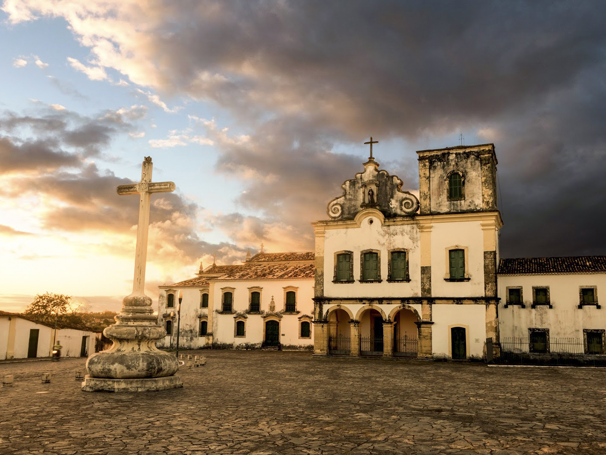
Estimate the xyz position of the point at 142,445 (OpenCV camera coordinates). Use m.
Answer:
(-2.24, 3.04, 6.71)

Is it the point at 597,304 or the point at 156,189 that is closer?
the point at 156,189

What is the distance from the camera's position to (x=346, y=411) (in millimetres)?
9616

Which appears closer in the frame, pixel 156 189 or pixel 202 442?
pixel 202 442

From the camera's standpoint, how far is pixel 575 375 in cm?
1754

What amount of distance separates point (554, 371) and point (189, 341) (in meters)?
29.2

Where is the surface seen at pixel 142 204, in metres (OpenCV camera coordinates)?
(-4.73, -0.66, 14.15)

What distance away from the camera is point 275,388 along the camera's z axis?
43.6ft

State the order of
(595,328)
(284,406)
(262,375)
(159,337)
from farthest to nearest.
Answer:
(595,328)
(262,375)
(159,337)
(284,406)

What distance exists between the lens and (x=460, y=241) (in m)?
26.2

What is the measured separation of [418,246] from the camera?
27.3m

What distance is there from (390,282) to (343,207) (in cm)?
566

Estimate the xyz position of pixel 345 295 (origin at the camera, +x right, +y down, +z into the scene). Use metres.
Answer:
(2.59, 4.13, 28.60)

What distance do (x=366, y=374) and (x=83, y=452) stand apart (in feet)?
41.9

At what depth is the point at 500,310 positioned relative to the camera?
2639cm

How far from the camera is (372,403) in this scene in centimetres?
1072

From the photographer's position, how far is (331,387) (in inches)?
537

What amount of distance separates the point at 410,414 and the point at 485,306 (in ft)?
57.8

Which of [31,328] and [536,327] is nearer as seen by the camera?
[536,327]

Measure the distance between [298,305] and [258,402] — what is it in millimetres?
25395

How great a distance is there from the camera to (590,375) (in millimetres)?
17578

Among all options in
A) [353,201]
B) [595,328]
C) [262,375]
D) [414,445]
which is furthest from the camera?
[353,201]

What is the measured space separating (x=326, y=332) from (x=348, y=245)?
545 cm
